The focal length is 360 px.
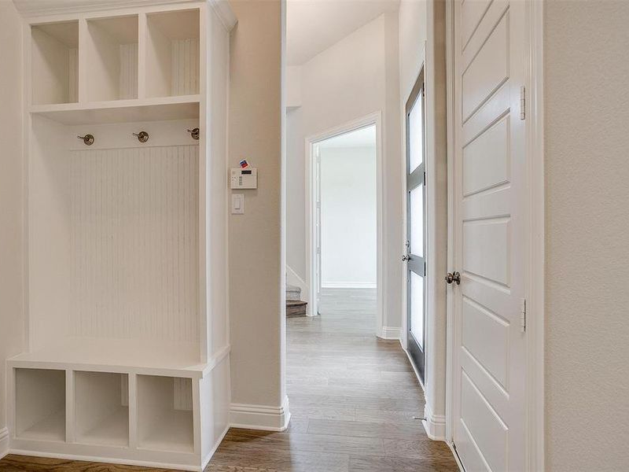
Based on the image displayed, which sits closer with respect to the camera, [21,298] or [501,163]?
[501,163]

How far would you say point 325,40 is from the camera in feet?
13.3

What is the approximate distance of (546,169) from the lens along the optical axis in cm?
97

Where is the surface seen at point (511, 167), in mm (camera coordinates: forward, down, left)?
(1149, -216, -625)

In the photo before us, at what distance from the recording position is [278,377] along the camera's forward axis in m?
1.93

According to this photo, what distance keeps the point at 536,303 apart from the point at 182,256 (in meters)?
1.66

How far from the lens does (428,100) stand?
1.90 meters

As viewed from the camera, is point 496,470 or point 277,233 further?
point 277,233

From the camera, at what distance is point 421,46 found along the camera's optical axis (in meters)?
2.39

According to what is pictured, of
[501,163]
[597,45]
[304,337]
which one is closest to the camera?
[597,45]

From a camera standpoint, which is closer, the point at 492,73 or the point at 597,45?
the point at 597,45

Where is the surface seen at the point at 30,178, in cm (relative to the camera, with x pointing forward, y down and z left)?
(178, -29, 146)

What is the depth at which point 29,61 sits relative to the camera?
1.77 m

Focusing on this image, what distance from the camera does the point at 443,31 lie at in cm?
182

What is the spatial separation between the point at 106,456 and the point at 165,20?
2.13 metres

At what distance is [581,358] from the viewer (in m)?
0.90

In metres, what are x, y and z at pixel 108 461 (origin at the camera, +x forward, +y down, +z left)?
(1.64, 1.06, 0.97)

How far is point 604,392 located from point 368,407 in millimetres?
1519

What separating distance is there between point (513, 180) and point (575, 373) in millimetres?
566

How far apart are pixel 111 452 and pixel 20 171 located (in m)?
1.46

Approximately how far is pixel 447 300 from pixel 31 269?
2.14 metres

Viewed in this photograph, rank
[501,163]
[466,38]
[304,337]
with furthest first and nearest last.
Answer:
[304,337], [466,38], [501,163]

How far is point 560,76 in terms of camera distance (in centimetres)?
94
